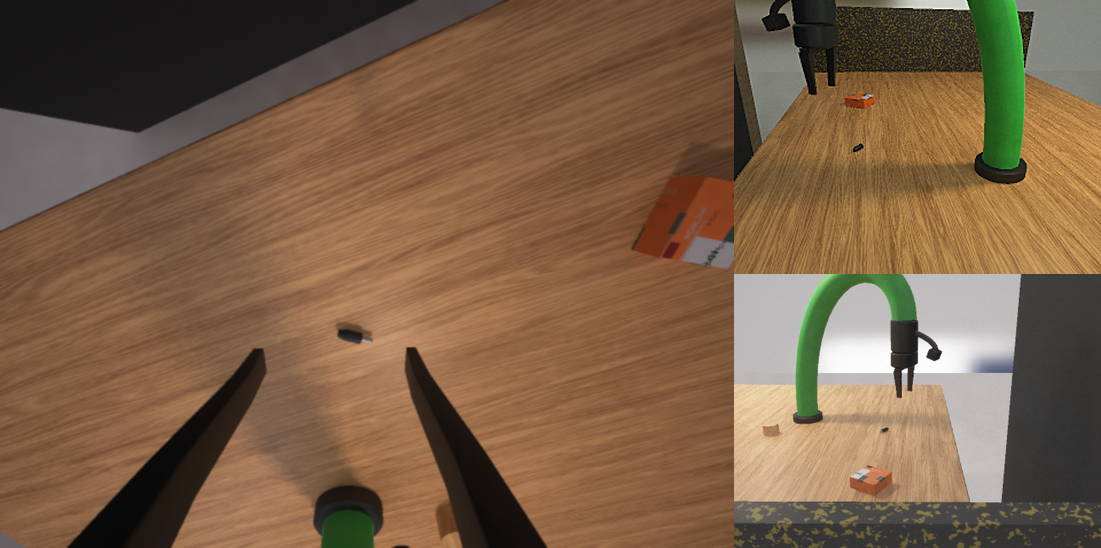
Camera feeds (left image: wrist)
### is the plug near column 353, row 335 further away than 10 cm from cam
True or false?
True

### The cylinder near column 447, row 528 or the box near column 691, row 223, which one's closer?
box

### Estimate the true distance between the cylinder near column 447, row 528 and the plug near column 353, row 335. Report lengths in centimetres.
30.0

